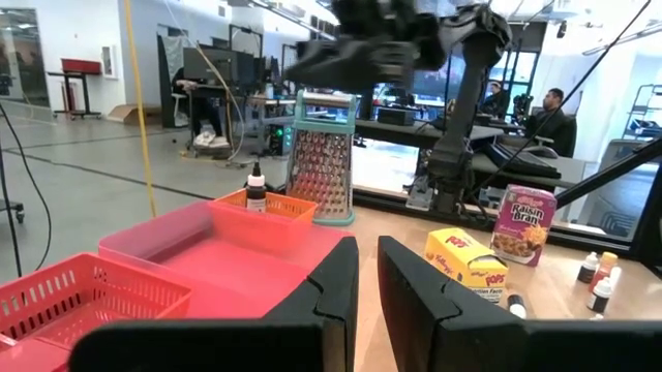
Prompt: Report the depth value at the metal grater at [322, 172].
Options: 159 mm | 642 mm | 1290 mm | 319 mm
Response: 642 mm

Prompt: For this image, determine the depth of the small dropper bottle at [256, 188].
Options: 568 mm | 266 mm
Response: 568 mm

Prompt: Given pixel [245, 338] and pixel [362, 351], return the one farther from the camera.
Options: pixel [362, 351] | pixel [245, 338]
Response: pixel [362, 351]

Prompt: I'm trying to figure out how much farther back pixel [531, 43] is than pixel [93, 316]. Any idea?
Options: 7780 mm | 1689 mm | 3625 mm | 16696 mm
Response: 3625 mm

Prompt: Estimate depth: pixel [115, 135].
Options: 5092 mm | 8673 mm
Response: 5092 mm

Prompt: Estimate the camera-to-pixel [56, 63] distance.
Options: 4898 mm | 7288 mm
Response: 4898 mm

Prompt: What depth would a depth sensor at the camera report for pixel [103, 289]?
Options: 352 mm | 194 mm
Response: 352 mm

